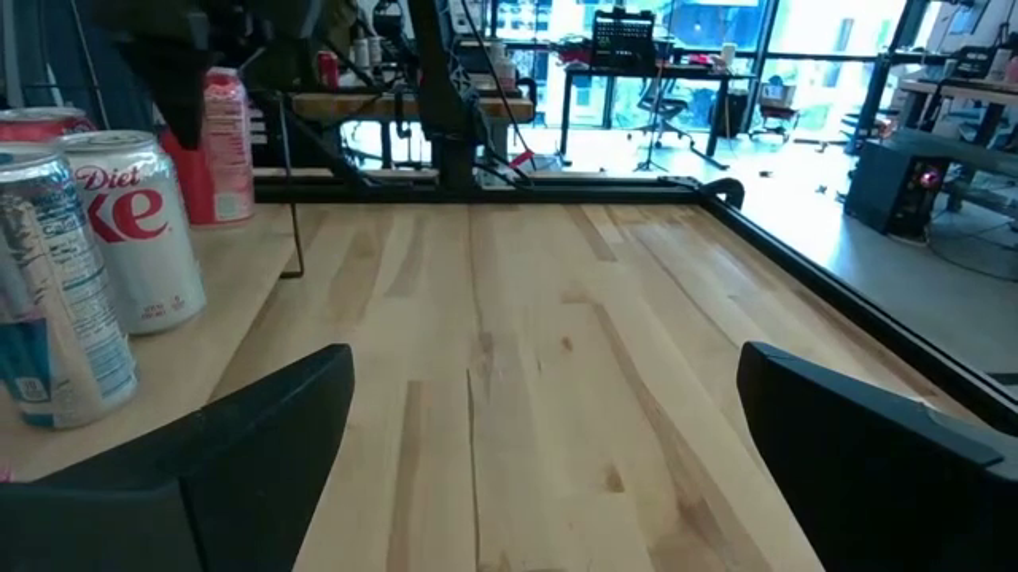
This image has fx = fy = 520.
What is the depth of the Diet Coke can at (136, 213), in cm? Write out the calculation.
Real size ~ 12.3 cm
Opposite edges: (108, 132), (174, 324)
Apparent size = sqrt((174 - 108)**2 + (324 - 132)**2) = 203 px
Depth = focal length * real size / apparent size = 520 * 12.3 / 203 = 31.5 cm
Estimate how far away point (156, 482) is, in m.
0.056
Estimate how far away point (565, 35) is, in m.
3.477
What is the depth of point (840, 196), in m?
3.868
